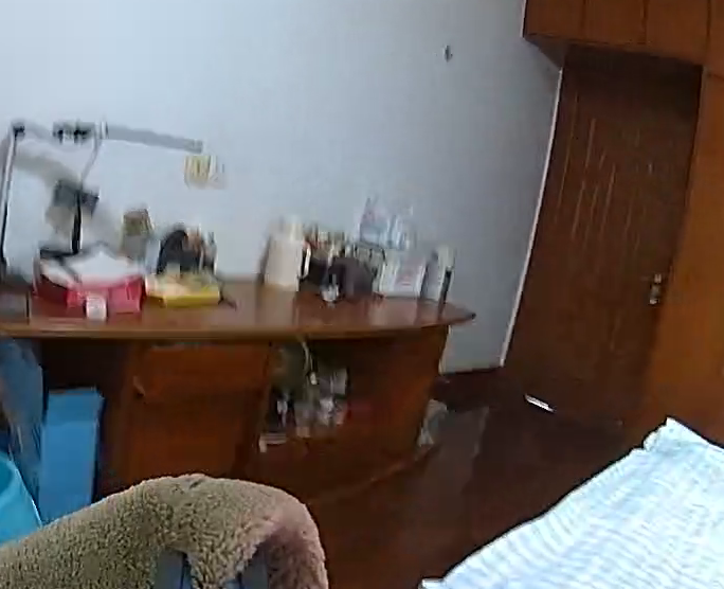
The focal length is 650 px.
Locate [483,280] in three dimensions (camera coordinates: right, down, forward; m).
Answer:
(0.741, -0.101, 3.925)

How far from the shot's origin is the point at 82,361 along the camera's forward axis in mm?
1438

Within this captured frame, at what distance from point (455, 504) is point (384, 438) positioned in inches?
14.64

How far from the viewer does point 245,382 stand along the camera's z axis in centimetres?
172.4

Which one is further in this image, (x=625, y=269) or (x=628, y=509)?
(x=625, y=269)

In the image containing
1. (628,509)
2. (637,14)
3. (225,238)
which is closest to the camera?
(628,509)

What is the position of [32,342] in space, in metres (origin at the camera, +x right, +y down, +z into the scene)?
(-0.737, 0.094, 1.326)

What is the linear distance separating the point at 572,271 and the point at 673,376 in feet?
2.864

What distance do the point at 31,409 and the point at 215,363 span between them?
0.485 m

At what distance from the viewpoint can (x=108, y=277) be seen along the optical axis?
149.3 cm

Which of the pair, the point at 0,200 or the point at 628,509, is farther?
the point at 0,200

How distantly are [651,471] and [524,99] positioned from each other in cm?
314.8

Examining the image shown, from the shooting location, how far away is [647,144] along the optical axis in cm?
314.8

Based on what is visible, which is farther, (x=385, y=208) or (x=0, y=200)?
(x=385, y=208)

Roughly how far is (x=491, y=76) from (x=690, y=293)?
1.559 meters

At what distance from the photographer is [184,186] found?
2.068 metres

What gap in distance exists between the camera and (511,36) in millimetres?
3559

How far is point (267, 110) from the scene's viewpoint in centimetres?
226.9

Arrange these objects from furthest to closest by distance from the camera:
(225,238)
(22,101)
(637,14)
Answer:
1. (637,14)
2. (225,238)
3. (22,101)

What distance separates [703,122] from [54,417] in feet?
9.550

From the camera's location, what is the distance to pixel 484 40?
3.323 meters

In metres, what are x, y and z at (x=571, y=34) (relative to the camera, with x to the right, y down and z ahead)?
(1.170, -1.403, 3.178)

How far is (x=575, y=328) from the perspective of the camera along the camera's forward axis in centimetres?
342.6
